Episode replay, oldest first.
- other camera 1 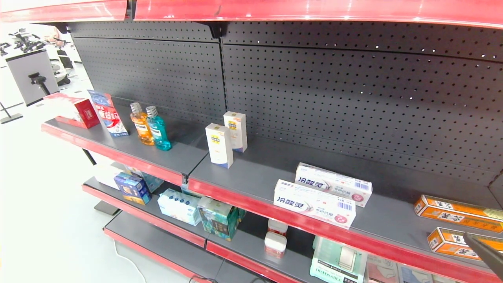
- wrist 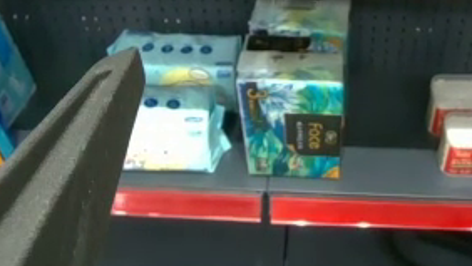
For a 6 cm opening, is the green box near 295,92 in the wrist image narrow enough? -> No
